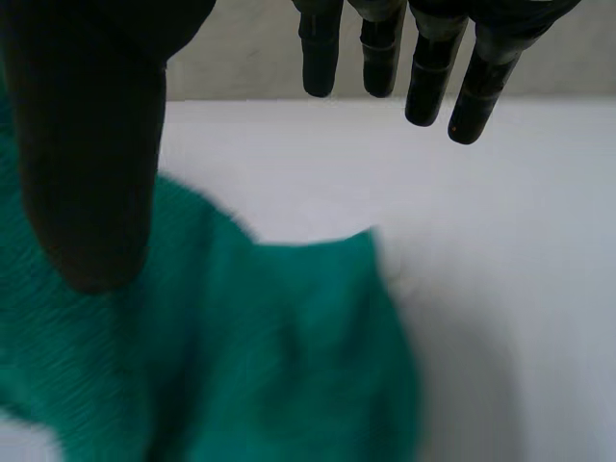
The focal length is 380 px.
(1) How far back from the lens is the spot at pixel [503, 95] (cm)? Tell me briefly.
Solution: Its depth is about 63.0 centimetres.
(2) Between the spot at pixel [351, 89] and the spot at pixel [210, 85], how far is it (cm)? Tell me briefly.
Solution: About 32.4 centimetres apart.
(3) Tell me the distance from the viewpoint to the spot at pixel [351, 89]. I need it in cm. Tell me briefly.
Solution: 72.4 centimetres, roughly.
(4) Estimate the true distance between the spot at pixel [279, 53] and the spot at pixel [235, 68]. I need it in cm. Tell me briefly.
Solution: Around 11.0 centimetres.
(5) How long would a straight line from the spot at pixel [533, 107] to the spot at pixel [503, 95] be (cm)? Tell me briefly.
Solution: The distance is about 5.5 centimetres.
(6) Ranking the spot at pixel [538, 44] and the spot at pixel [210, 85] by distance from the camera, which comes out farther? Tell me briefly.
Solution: Farther: the spot at pixel [210, 85]
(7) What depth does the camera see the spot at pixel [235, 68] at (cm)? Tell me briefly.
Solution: It's about 79.2 centimetres away.
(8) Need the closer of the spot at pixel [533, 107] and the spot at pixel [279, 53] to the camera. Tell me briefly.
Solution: The spot at pixel [533, 107] is closest.
